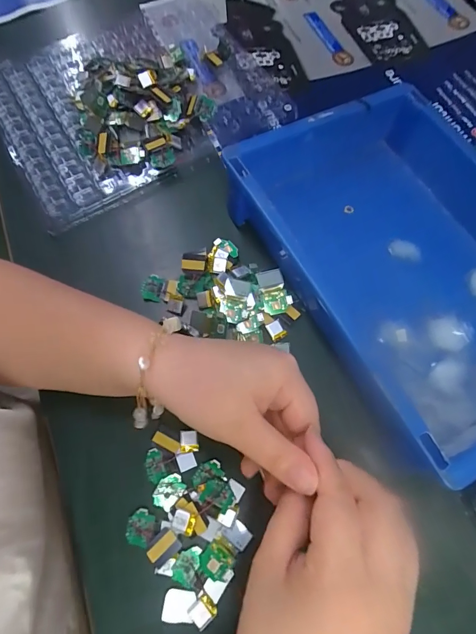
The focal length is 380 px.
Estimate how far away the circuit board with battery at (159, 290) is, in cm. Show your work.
Endpoints: (141, 295), (182, 295)
True size ≈ 3.7 cm
Size in pixels = 182 - 141 = 41 px
Depth = focal length * true size / size in pixels = 380 * 3.7 / 41 = 34.3 cm
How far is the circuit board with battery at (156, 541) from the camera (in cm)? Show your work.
Endpoints: (130, 516), (174, 556)
True size ≈ 4.3 cm
Size in pixels = sqrt((174 - 130)^2 + (556 - 516)^2) = 59 px
Depth = focal length * true size / size in pixels = 380 * 4.3 / 59 = 27.7 cm
